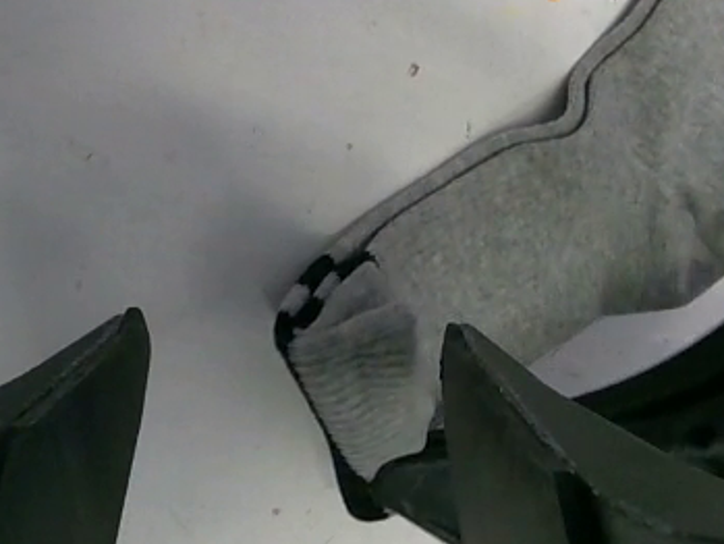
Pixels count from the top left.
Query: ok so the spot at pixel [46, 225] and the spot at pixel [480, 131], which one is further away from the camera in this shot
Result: The spot at pixel [480, 131].
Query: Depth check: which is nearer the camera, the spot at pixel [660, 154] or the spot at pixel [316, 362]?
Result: The spot at pixel [316, 362].
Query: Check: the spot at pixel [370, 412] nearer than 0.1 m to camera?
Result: No.
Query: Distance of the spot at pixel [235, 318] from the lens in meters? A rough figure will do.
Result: ~0.19 m.
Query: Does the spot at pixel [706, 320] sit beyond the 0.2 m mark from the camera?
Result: Yes.
